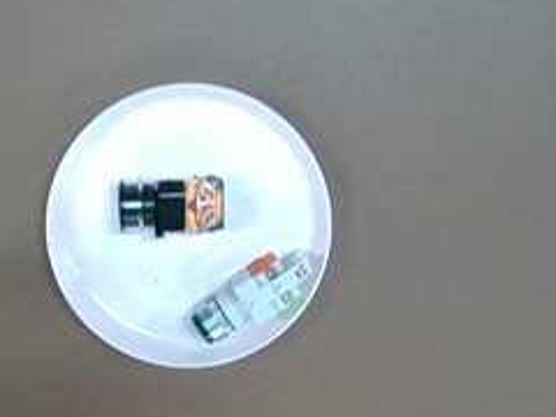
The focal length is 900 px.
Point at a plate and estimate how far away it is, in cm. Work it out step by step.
Position in the image: (114, 290)
Edges: (45, 227), (332, 227)
Apparent span = 332 - 45 = 287 px
True span ~ 18.6 cm
Distance = focal length * true span / apparent span = 900 * 18.6 / 287 = 58.3 cm
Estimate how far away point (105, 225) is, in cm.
59.4
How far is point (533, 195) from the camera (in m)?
0.590
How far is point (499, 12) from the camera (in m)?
0.570
